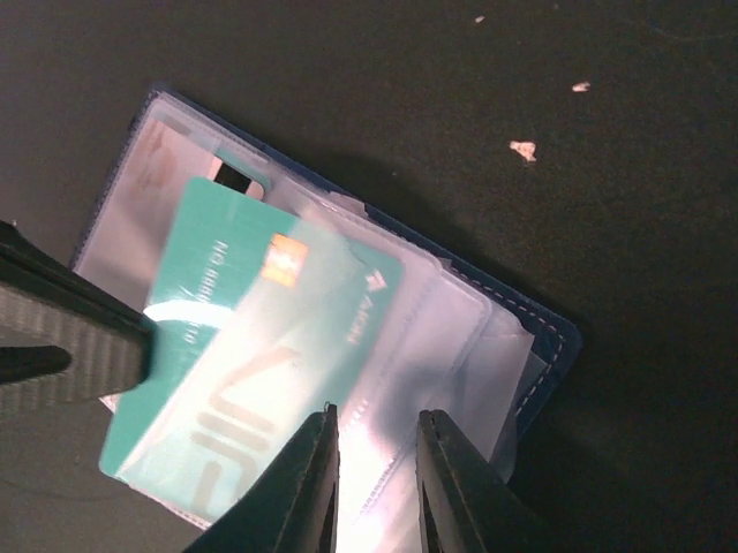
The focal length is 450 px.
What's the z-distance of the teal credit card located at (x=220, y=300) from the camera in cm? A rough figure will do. 11 centimeters
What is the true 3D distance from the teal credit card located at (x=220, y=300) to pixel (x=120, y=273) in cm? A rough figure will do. 6 centimeters
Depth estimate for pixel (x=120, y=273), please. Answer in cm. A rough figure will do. 15 centimeters
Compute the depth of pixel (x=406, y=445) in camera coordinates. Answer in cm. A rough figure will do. 10 centimeters
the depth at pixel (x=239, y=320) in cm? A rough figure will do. 11 centimeters
